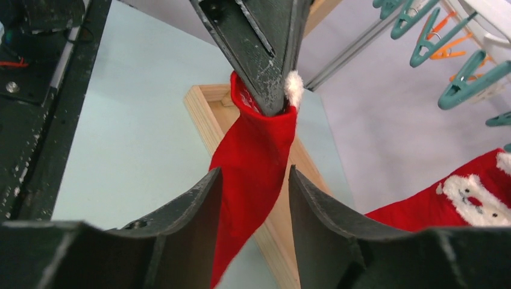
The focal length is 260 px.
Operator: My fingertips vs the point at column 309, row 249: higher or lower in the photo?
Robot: In the photo, the fingertips appear higher than the point at column 309, row 249.
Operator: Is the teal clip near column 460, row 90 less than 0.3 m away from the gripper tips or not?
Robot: Yes.
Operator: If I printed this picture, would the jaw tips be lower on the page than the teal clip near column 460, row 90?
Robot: Yes.
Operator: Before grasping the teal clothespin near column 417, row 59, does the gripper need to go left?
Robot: No.
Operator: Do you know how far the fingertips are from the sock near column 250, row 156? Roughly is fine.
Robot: The sock near column 250, row 156 is located 0.01 m from the end effector's fingertips.
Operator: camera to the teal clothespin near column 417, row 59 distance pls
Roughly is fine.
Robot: In this image, the depth of the teal clothespin near column 417, row 59 is roughly 0.29 m.
